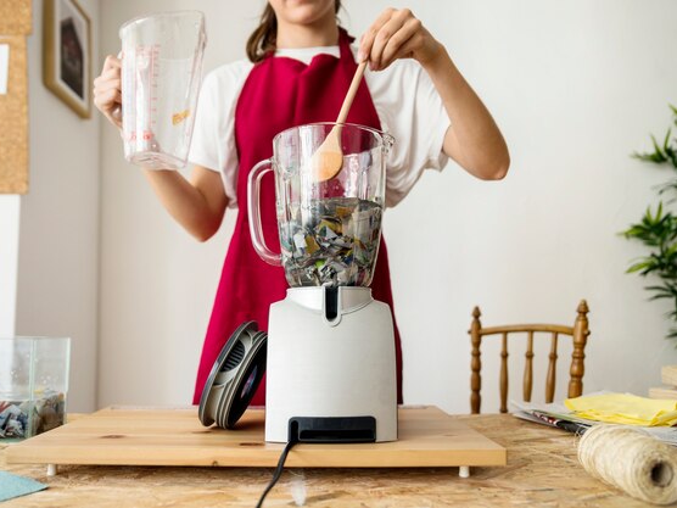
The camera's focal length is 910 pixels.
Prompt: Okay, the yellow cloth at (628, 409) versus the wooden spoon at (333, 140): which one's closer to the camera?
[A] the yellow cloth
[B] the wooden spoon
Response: B

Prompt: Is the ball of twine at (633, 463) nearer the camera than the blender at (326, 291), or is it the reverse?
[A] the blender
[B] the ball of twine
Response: B

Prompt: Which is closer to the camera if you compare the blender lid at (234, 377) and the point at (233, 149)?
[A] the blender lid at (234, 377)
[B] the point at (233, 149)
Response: A

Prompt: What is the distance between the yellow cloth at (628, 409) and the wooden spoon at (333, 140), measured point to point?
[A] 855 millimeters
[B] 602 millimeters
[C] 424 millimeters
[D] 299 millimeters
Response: B

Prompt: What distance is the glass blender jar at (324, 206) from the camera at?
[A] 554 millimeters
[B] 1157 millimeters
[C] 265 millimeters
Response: B

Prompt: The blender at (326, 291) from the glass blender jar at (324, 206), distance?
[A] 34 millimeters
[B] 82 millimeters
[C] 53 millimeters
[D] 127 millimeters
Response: D

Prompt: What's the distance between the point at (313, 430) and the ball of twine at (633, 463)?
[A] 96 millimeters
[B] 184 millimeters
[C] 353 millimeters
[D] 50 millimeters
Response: C

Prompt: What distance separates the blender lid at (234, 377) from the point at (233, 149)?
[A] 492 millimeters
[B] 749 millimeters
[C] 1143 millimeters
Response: B

